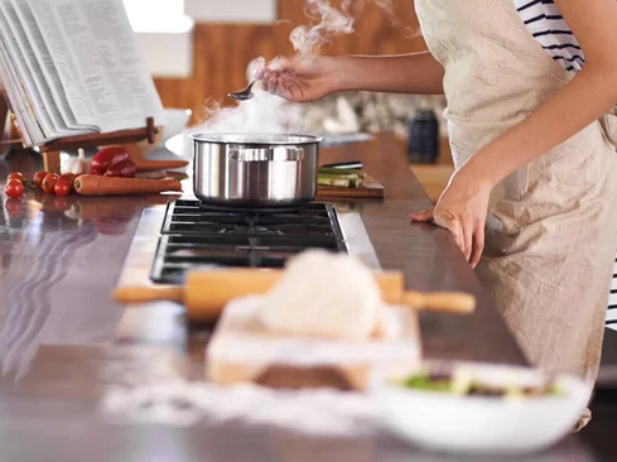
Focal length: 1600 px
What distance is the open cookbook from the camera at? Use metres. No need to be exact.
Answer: Close to 2.9 metres.
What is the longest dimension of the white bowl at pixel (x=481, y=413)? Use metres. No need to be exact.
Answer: Somewhere around 0.2 metres.
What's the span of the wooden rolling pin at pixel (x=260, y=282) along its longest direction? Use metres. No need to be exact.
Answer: It's 0.4 metres long.
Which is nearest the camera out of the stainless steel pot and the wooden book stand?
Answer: The stainless steel pot is nearer the lens.
